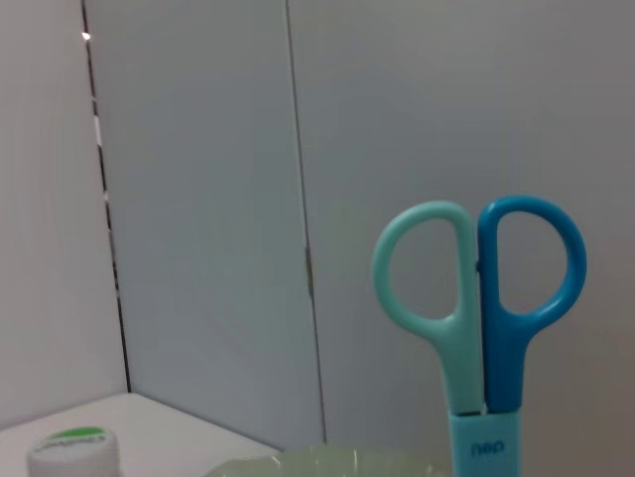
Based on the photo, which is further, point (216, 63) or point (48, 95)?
point (48, 95)

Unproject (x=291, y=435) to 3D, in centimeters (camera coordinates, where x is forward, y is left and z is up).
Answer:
(60.0, 3.3, -19.4)

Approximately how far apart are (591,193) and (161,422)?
1.851 ft

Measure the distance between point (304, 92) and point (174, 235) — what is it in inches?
10.84

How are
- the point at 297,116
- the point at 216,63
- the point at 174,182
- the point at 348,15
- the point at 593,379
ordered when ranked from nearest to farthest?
the point at 593,379 < the point at 348,15 < the point at 297,116 < the point at 216,63 < the point at 174,182

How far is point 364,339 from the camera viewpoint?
1.660 ft

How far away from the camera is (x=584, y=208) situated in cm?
36.2

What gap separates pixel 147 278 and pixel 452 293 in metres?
0.461

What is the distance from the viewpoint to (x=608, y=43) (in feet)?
1.111

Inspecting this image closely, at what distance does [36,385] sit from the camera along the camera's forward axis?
773 millimetres

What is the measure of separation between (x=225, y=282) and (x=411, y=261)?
0.253 m

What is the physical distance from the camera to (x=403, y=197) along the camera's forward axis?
0.453m

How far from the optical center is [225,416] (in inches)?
26.87

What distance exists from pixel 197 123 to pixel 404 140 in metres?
0.274

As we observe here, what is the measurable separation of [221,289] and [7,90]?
37.0 centimetres

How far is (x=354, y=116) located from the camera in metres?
0.476

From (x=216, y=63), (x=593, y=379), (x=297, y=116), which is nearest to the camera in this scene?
(x=593, y=379)

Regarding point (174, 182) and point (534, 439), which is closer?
point (534, 439)

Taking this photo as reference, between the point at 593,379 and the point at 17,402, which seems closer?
the point at 593,379

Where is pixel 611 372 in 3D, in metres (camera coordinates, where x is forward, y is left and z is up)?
(0.368, -0.175, -0.080)

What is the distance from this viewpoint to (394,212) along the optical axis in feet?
1.516

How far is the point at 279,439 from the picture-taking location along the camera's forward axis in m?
0.614

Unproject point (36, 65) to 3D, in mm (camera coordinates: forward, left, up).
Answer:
(757, 359, 218)
